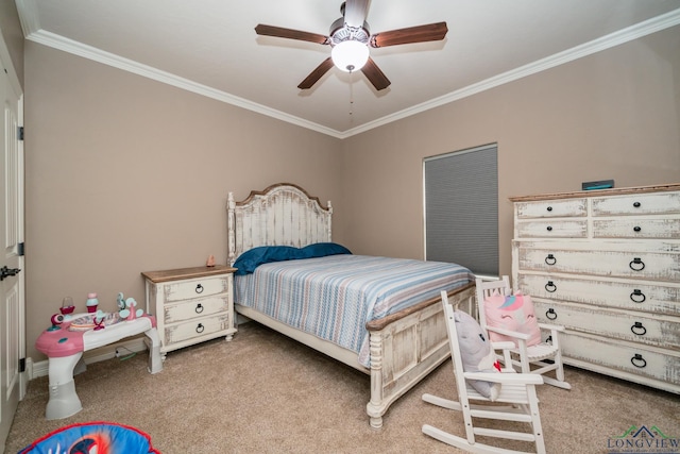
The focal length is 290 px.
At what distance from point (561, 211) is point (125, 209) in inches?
153

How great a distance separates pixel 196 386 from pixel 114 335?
0.69 metres

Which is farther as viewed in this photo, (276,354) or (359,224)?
(359,224)

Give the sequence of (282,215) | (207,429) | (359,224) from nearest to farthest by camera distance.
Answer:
(207,429), (282,215), (359,224)

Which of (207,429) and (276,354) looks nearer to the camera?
(207,429)

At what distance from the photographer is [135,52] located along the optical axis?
2650 millimetres

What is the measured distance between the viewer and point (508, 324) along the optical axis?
2.12 m

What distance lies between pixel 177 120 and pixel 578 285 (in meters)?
4.07

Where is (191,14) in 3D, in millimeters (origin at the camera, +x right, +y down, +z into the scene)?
(-1120, -1605, 2172)

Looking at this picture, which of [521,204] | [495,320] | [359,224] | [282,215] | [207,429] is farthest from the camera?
[359,224]

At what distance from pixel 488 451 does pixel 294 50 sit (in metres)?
3.24

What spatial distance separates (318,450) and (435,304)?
4.11 feet

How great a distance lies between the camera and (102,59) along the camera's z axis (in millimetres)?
2656

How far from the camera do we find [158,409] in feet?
6.24

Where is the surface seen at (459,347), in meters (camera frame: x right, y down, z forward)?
(0.65, 0.66, 1.57)

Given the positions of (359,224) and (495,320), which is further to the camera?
(359,224)

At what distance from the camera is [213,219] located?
3.39 metres

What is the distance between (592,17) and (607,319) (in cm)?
234

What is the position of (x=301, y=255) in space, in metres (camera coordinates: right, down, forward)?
(-0.49, 0.36, 3.64)

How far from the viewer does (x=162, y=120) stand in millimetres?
3025

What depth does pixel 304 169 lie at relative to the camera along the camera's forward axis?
172 inches

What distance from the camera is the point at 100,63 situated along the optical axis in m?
2.66

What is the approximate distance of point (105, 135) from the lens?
2688 mm
